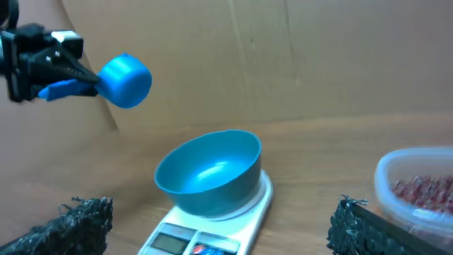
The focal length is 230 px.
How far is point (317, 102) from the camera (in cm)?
59.2
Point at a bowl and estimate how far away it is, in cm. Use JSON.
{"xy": [207, 177], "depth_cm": 41.6}
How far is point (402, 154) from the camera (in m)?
0.283
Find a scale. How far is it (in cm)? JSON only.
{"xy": [187, 234], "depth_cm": 33.0}
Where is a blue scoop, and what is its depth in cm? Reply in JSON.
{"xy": [123, 86], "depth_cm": 35.6}
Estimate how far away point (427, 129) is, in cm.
42.9
